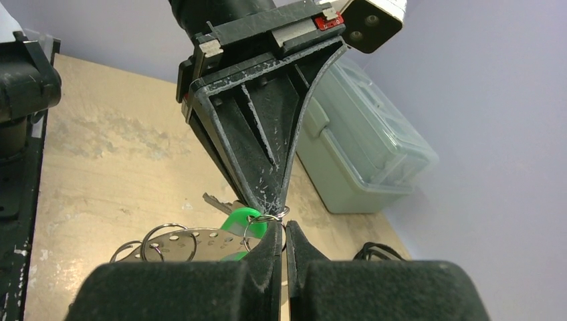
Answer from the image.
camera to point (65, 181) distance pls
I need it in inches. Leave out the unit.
14.8

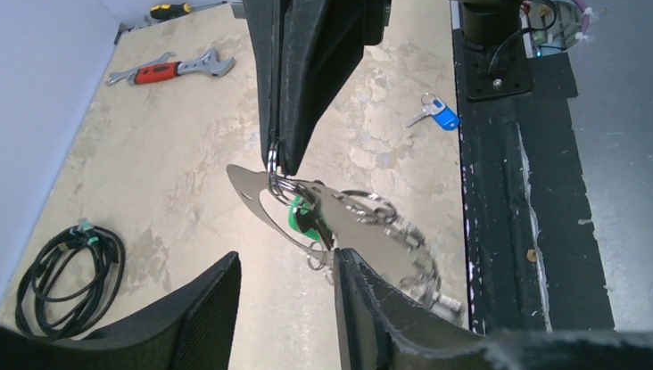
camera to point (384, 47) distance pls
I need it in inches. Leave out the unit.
22.2

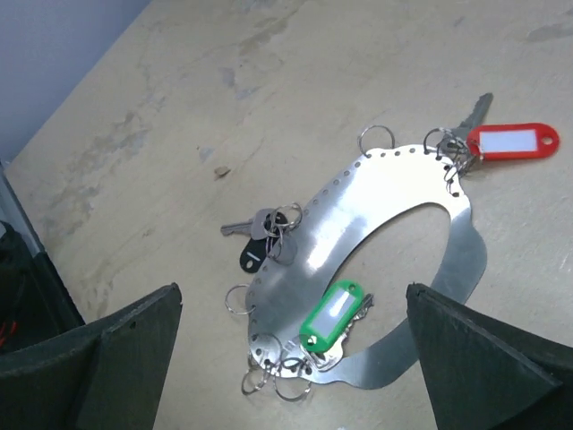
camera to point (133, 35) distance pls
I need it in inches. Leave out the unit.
22.2

